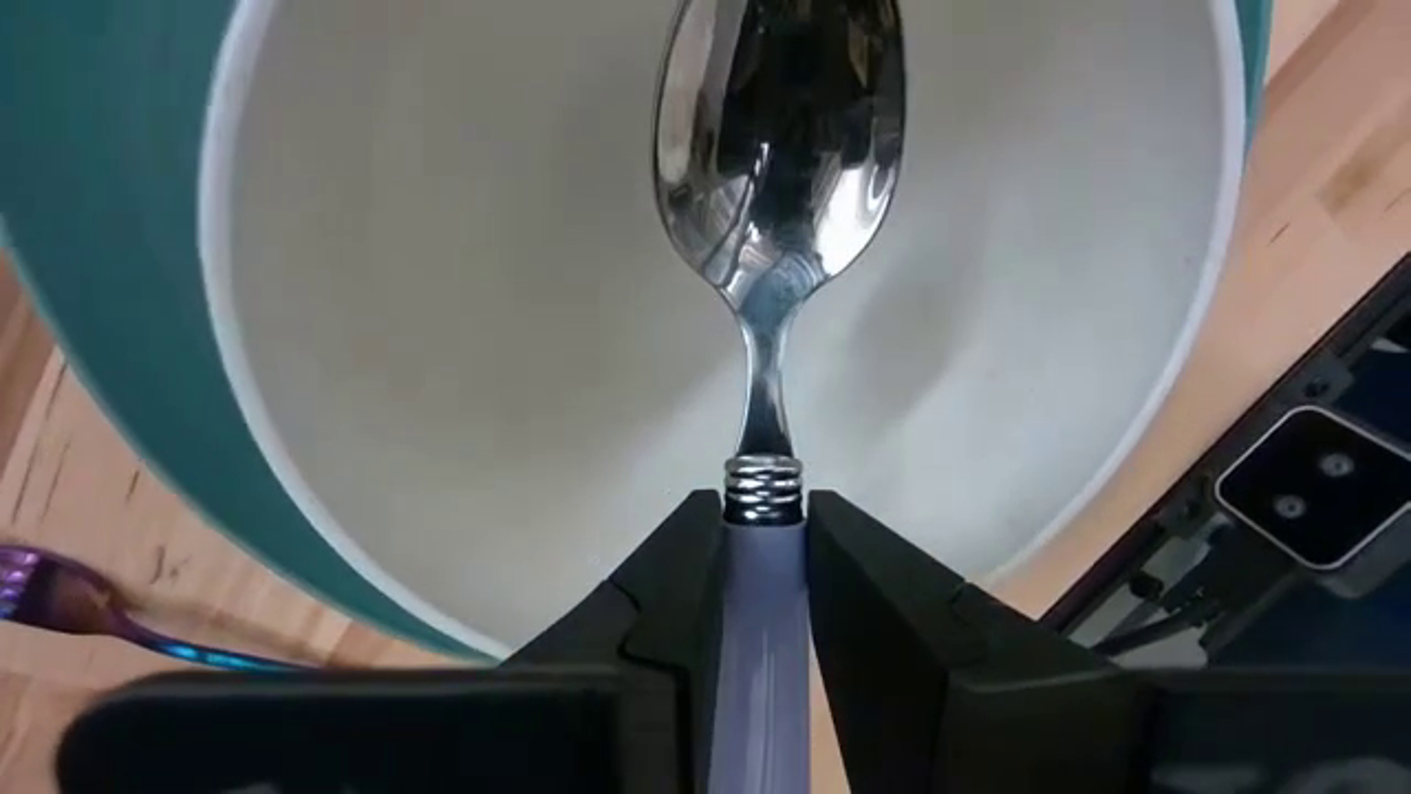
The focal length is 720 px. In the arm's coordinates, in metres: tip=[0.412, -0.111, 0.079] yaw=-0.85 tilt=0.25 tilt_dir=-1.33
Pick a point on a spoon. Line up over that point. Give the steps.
Spoon: pixel (777, 133)
Spot straight below the gripper: (672, 323)
Gap right in the image ≈ 0.002 m
Gap up in the image ≈ 0.055 m
Image right, in the arm's axes = (cos(yaw), sin(yaw)) = (cos(-0.85), sin(-0.85)) = (0.660, -0.751)
Image up, in the arm's axes = (-sin(yaw), cos(yaw)) = (0.751, 0.660)
Move = gap right × image right + gap up × image up = 0.002 × (0.660, -0.751) + 0.055 × (0.751, 0.660) = (0.043, 0.035) m
New position = tip + move = (0.412, -0.111) + (0.043, 0.035) = (0.455, -0.076) m
Length of the move = √(0.043² + 0.035²) = 0.055 m
Lined up before the move (within 0.02 m)? 0.055 ≥ 0.02, so no
